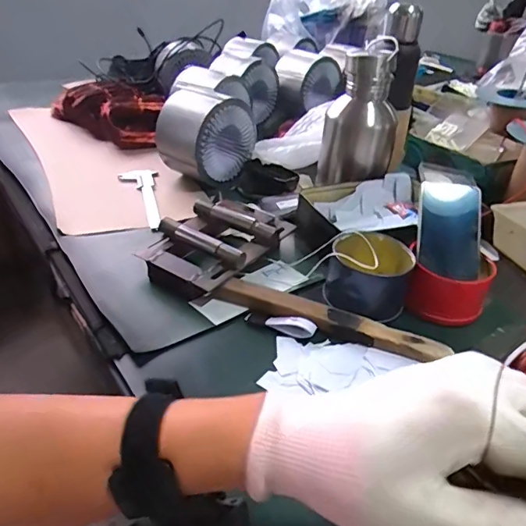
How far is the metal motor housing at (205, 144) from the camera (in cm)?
85.4
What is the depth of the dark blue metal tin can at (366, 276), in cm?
57.3
